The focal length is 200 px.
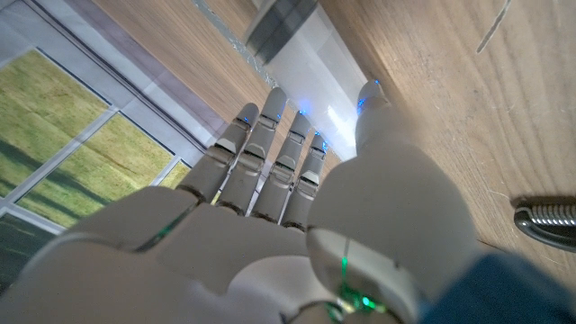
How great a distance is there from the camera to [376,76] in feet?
0.563

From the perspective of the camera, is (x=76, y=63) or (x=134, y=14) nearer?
(x=134, y=14)

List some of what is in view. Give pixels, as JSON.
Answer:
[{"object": "barrel", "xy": [310, 67]}]

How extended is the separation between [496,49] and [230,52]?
0.825 feet

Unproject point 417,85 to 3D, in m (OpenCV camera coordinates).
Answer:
(0.100, -0.062, 0.159)

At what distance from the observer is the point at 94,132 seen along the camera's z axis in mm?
357

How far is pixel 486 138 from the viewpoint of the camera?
6.42 inches

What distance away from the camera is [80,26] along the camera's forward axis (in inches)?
13.97

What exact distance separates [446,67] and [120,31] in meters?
0.527

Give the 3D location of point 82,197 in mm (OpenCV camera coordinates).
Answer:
(-359, 45, 346)

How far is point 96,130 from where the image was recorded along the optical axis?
0.359 metres

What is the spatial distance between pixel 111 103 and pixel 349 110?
45.0cm

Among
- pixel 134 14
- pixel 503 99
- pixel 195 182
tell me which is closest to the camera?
pixel 195 182

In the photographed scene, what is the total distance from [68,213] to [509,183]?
596 mm

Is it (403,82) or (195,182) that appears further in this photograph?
(403,82)

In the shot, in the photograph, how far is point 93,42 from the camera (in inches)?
14.27

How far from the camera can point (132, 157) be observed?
0.383m

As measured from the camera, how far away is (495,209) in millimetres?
221
